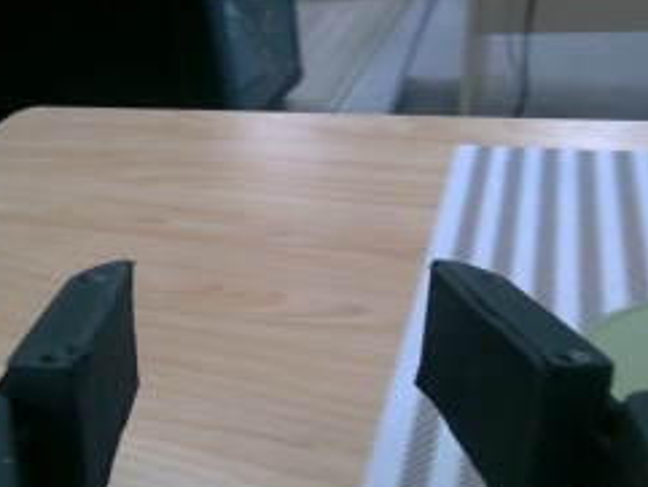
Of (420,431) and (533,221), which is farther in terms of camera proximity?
(533,221)

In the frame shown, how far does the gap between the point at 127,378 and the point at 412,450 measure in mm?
199

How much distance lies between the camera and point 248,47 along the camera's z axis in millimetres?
1831

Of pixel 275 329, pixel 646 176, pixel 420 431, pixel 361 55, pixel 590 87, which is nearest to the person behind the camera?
pixel 420 431

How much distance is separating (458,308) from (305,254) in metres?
0.294

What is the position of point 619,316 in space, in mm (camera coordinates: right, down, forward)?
(147, 37, 319)

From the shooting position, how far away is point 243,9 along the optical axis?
1.781m

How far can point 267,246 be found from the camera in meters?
0.394

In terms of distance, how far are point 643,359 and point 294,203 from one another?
235 mm

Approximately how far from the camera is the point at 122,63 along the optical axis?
1438 mm

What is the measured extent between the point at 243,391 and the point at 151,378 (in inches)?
2.10

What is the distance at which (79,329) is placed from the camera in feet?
0.249

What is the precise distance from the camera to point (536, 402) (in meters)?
0.074

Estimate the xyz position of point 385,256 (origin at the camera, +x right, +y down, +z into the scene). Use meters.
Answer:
(0.037, 0.009, 0.377)

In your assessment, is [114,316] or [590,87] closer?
[114,316]

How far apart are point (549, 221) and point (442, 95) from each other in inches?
62.49

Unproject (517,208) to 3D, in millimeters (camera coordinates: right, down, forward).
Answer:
(124, -22, 407)

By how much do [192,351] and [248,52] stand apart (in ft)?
5.435

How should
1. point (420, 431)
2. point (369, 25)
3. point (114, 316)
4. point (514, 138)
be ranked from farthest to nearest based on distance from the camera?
point (369, 25) → point (514, 138) → point (420, 431) → point (114, 316)

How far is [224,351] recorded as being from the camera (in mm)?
320

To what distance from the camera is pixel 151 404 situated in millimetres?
293

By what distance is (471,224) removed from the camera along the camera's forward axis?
397 millimetres

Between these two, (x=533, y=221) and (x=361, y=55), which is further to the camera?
(x=361, y=55)
